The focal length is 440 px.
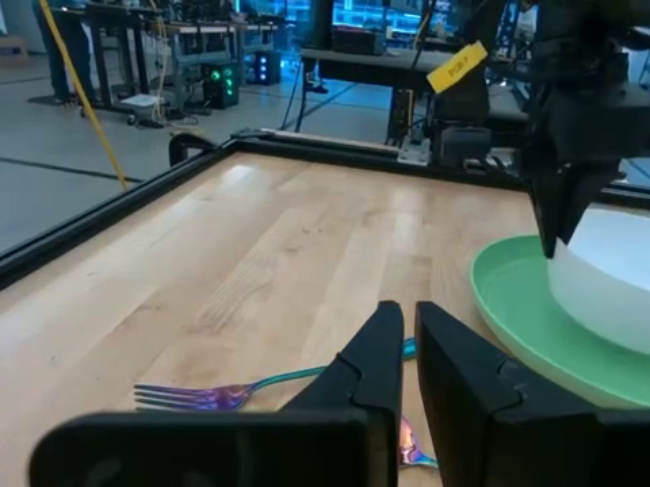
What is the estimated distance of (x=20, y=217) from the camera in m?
2.386

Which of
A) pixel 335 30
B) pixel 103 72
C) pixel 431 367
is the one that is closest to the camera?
pixel 431 367

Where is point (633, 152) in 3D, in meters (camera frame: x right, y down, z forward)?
(0.195, -0.058, 0.258)

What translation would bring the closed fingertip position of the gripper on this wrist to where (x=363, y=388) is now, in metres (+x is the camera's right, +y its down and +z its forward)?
(-0.016, 0.001, -0.045)

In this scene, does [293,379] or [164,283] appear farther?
[164,283]

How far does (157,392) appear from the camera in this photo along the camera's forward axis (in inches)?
11.46

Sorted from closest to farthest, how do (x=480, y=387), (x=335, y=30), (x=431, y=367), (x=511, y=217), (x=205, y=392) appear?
(x=480, y=387)
(x=431, y=367)
(x=205, y=392)
(x=511, y=217)
(x=335, y=30)

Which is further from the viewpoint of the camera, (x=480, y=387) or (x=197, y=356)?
(x=197, y=356)

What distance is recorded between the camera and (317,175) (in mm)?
713

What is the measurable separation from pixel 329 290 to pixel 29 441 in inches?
9.35

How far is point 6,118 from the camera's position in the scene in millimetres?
4077

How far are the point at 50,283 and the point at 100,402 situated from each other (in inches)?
6.53

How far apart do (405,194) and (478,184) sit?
0.152 m

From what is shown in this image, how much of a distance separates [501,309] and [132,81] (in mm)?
5056

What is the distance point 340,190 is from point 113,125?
408.9 cm

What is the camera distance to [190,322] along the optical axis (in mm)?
360

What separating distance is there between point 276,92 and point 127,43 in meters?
1.650

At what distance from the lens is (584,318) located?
30.3 cm

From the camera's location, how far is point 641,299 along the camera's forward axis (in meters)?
0.260

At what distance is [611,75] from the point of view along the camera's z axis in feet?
0.858

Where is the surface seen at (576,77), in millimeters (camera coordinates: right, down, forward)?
(163, -108, 269)

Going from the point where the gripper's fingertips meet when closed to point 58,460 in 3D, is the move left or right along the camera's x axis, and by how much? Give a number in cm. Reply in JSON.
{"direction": "left", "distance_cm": 4.3}

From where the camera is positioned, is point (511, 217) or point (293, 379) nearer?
point (293, 379)

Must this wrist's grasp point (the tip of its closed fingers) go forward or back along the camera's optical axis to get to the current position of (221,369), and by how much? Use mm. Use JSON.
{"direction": "forward", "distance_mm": 205}

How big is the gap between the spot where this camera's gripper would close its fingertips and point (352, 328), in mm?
257

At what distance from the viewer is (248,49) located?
5208 millimetres

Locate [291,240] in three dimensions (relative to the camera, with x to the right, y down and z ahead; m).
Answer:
(-0.036, -0.004, 0.498)
